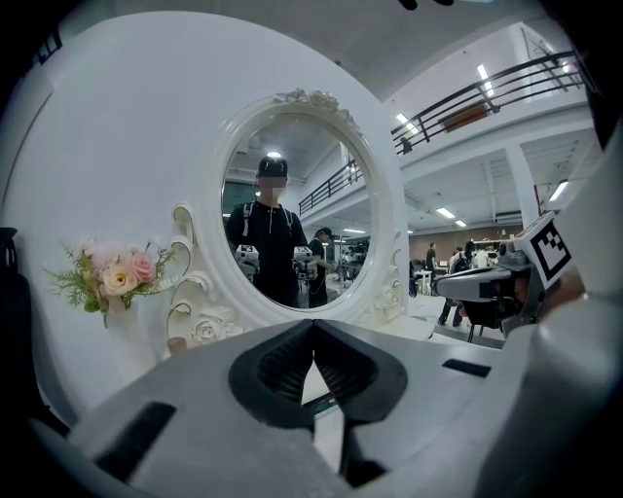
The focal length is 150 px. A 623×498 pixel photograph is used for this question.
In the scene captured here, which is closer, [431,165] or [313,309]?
[313,309]

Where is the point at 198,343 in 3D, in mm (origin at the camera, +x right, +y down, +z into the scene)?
(-207, 175, 200)

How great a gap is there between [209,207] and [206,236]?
55 mm

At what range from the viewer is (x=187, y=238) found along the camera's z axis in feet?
0.711

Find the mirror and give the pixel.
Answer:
(292, 219)

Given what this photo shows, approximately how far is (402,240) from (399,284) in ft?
0.599

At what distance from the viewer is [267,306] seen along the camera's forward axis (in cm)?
27.0

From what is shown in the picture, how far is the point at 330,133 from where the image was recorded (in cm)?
43.2

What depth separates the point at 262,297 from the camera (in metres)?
0.272

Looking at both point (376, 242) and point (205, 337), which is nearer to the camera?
point (205, 337)

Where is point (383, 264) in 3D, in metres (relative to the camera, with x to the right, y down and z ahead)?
(0.226, 0.051, 0.437)

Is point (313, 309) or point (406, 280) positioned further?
point (406, 280)

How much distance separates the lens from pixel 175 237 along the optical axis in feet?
0.680

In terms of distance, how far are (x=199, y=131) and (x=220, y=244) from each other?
27.2 centimetres

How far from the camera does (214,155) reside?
23.6cm

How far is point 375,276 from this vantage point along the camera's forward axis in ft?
1.387

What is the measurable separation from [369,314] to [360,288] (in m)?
0.089

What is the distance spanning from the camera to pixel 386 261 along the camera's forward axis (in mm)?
441
